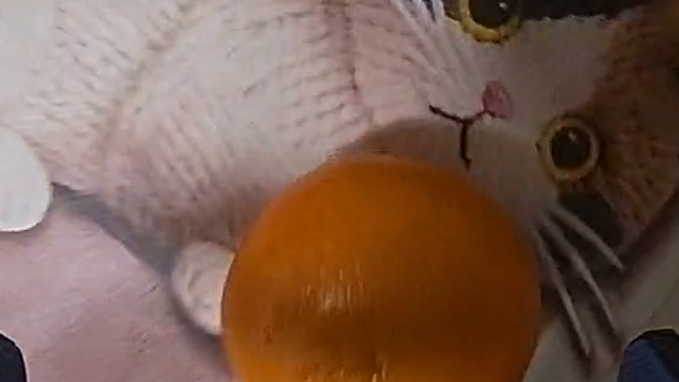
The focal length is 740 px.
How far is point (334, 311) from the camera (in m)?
0.130
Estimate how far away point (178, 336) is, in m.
0.179
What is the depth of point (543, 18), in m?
0.171
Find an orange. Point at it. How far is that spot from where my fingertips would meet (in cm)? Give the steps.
Where the fingertips would meet: at (317, 313), depth ≈ 13.1 cm
Orange: at (383, 295), depth ≈ 13.0 cm
Forward = object depth - fingertip depth = 13.0 - 13.1 = -0.1 cm
Right of the fingertips ≈ 1.2 cm
Down from the fingertips ≈ -0.3 cm
Straight-line distance = √(forward² + right² + down²) = √((-0.1)² + 1.2² + (-0.3)²) = 1.2 cm
